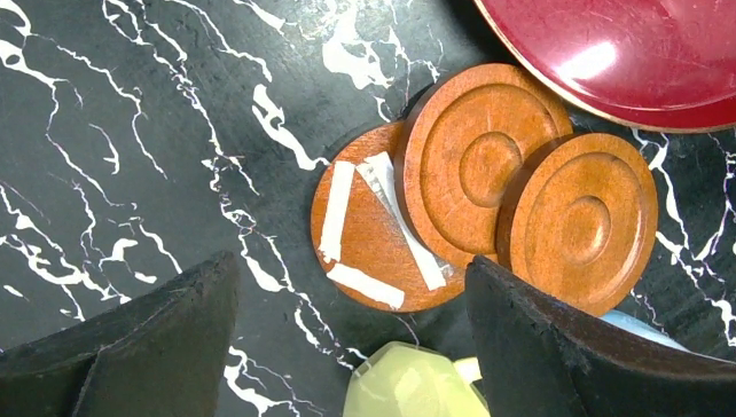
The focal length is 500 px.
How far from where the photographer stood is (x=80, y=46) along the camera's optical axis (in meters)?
0.238

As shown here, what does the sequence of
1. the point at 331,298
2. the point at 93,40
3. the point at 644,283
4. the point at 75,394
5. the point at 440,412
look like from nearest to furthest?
the point at 75,394 → the point at 440,412 → the point at 93,40 → the point at 331,298 → the point at 644,283

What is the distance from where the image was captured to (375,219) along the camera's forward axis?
0.272 m

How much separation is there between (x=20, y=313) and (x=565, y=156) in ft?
1.005

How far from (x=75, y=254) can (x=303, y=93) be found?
0.150 m

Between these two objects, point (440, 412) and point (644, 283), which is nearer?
point (440, 412)

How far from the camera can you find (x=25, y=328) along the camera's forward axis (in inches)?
10.51

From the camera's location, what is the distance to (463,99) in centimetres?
24.8

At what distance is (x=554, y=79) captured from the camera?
0.268m

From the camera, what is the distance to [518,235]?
26.1 cm

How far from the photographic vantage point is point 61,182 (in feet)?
0.827

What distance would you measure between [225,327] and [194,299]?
0.028 m

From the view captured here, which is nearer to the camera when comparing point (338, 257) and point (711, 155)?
point (338, 257)

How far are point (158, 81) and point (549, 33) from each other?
0.682 ft

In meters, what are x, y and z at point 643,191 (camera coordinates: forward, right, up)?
(0.289, 0.160, 0.010)

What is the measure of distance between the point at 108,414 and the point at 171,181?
20.5 cm

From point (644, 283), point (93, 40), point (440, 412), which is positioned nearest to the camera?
point (440, 412)

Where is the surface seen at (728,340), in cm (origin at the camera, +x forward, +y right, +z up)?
(34.3, 24.8, -9.1)

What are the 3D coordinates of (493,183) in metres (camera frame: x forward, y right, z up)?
(0.272, 0.068, 0.014)

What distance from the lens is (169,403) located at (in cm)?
9.5

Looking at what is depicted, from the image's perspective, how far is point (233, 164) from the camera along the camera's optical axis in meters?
0.264

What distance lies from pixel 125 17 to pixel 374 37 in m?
0.124

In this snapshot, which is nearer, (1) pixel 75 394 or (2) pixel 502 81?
(1) pixel 75 394
